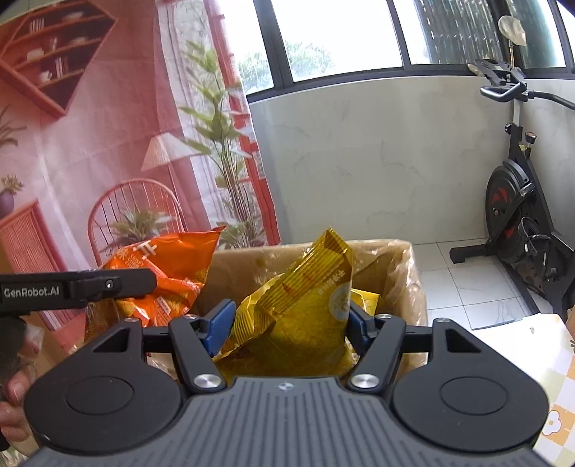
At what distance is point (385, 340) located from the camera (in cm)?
7.6

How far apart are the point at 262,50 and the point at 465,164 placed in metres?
1.388

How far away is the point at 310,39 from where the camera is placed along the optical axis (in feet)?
4.180

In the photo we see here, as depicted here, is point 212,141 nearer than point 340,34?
Yes

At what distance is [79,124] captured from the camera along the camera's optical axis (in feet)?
2.227

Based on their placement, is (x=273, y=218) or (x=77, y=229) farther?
(x=273, y=218)

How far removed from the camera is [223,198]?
3.950ft

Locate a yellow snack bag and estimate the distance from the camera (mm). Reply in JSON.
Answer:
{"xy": [298, 316], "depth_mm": 111}

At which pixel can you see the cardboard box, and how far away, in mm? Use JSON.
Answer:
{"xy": [402, 272], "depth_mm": 209}

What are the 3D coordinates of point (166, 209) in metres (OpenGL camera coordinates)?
(-0.485, 0.120, -1.010)

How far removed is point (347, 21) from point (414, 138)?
0.817 m

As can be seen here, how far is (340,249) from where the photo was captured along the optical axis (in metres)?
0.108

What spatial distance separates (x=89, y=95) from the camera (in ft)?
2.215

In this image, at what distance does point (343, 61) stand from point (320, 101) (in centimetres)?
33.3

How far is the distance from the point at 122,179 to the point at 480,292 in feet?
5.389

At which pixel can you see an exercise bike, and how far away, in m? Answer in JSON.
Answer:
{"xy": [517, 222], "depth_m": 0.861}

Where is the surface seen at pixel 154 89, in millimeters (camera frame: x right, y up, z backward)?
(-534, 605, -865)

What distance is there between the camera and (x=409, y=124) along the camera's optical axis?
123.8 centimetres

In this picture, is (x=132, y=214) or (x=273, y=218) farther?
(x=273, y=218)

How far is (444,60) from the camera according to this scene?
111.8 centimetres
